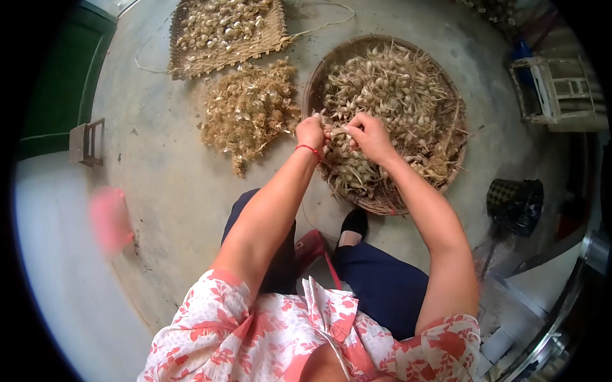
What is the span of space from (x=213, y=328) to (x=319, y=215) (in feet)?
1.651

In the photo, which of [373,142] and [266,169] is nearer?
[373,142]

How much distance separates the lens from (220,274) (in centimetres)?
20.4

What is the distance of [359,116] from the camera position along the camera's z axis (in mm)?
363

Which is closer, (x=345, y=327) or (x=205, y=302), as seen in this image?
(x=205, y=302)

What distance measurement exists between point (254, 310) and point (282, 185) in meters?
0.204

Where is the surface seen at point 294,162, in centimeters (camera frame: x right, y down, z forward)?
(-3.9, -4.8, 35.2)

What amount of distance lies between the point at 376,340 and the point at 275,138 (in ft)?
1.823

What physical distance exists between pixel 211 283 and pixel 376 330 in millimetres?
226

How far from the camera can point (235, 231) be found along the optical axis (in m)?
0.273

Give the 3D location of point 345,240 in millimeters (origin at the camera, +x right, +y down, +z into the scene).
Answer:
(91, 158, 587)

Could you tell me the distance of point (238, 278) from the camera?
0.216 meters

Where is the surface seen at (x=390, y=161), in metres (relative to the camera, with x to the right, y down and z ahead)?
(0.136, -0.050, 0.338)

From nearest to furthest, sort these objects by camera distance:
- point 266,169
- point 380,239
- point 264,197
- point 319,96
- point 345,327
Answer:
point 345,327, point 264,197, point 319,96, point 266,169, point 380,239

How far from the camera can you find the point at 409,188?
0.317 meters

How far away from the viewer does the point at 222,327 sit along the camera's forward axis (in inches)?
5.70

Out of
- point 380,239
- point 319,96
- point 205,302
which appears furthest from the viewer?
point 380,239

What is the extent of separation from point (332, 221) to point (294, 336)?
44.8 cm

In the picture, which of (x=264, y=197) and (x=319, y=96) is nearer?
(x=264, y=197)

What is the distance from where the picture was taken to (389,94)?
1.619ft

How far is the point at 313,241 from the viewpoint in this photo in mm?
483

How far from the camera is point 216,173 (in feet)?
1.942

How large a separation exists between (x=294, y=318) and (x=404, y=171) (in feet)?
0.961
